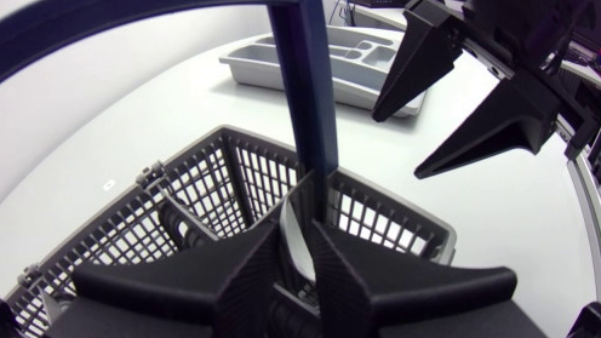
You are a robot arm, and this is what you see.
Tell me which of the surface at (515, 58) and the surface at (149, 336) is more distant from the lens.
the surface at (515, 58)
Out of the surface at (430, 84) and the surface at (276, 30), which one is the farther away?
the surface at (430, 84)
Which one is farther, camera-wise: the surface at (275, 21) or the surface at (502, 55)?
the surface at (502, 55)
